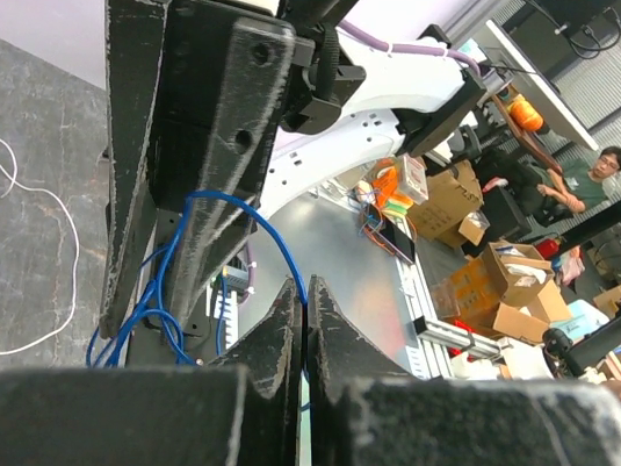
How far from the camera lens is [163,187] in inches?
8.54

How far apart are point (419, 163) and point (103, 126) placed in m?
0.690

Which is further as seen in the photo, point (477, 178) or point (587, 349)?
point (477, 178)

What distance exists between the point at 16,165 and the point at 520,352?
0.932 m

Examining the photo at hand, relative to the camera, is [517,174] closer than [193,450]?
No

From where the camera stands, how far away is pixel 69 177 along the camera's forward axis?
531mm

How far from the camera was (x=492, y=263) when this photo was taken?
2459 millimetres

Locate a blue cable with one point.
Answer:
[272, 228]

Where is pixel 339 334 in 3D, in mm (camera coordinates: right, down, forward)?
(6, 21, 94)

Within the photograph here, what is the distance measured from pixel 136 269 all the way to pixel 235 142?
66mm

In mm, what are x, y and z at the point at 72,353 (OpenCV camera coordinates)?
(-223, 113, 426)

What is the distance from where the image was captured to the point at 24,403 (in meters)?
0.032

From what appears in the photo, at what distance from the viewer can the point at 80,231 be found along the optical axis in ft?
1.648

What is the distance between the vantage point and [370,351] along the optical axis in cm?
8.4

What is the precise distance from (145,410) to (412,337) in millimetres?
824

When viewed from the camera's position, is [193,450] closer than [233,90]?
Yes

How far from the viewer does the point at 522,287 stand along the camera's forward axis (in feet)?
7.729

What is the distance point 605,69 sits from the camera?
290.6 cm
